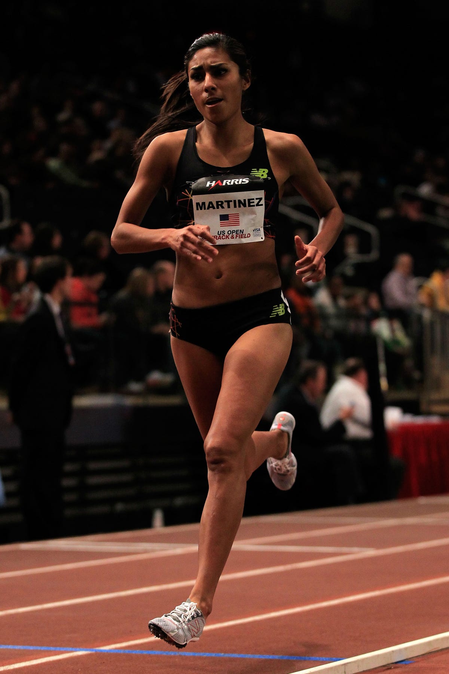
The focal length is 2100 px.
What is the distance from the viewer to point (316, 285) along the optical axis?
25.3 m

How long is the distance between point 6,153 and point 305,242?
707 centimetres

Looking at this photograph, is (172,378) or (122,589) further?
(172,378)

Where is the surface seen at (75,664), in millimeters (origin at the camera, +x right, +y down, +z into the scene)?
(-492, 1083, 6930)

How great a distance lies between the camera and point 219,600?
31.8 ft

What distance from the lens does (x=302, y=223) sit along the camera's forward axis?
97.0ft

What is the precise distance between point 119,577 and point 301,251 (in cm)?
459

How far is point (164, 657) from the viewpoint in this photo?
7.18 metres

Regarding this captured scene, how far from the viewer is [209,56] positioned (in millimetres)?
7227

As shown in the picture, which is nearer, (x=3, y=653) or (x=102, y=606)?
(x=3, y=653)

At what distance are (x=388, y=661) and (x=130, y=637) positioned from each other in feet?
4.77

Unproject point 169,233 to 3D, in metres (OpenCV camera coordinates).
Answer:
(-0.18, -0.34, 6.79)

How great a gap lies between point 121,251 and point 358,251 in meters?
24.4

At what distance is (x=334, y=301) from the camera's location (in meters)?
25.9

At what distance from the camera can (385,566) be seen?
12.0 metres

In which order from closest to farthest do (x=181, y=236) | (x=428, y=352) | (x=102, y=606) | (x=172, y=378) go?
(x=181, y=236) < (x=102, y=606) < (x=172, y=378) < (x=428, y=352)

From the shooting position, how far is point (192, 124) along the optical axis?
8.18m

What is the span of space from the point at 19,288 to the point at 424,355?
838 centimetres

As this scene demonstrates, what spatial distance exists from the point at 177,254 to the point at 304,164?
0.72 m

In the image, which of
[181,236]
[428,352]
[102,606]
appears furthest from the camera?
[428,352]

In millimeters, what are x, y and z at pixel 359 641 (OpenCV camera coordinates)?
(489, 1106, 7617)

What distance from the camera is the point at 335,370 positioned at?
2211 cm
